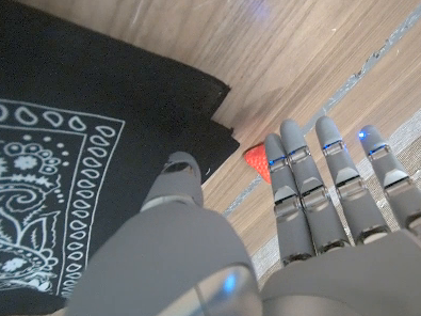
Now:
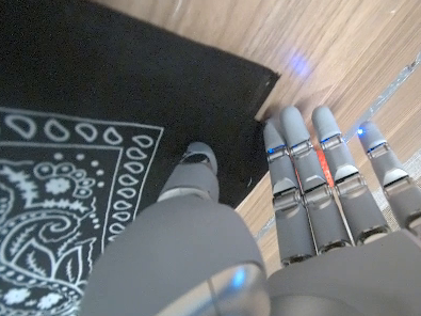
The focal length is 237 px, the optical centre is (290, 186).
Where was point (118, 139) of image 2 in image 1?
[82, 126]
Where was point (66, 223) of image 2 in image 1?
[32, 196]
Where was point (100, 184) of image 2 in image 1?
[65, 163]
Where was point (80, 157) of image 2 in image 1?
[47, 139]
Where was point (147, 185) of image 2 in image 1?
[110, 169]
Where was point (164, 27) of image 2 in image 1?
[123, 37]
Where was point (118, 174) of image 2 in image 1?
[82, 156]
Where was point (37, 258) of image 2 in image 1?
[4, 226]
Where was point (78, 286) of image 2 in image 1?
[42, 253]
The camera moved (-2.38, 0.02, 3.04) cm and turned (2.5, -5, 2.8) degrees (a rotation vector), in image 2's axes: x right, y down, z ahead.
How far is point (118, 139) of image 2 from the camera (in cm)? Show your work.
Match in image 1: (82, 126)
Lens distortion: small, but non-square pixels can throw off triangulation
Depth by eye ≈ 11.4 cm
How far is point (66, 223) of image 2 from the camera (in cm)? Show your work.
Match in image 1: (32, 196)
Lens distortion: small
Corrected for the turn = (32, 196) rotated by (-2.5, 5, -2.8) degrees = (73, 216)
Shift in x = 73 - 66 = 7 px, too small to triangulate
Depth by eye ≈ 12.9 cm
